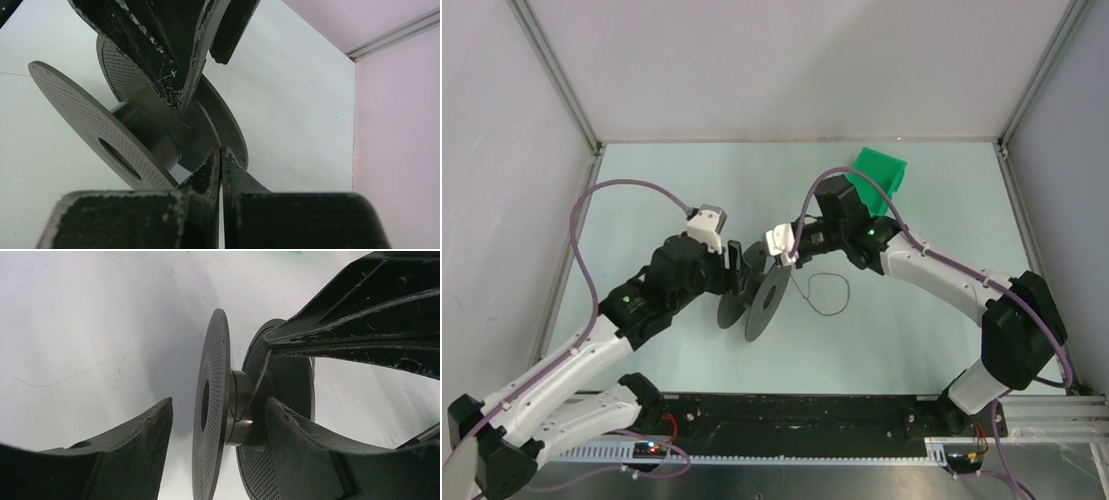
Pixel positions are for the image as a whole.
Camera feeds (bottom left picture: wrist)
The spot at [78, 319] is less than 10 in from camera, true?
No
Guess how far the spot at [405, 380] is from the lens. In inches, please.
16.9 in
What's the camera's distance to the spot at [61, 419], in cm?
29.6 cm
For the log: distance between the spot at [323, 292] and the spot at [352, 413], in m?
0.315 m
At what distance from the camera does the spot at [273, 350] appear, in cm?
15.5 cm
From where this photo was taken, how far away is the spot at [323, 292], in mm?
148 mm
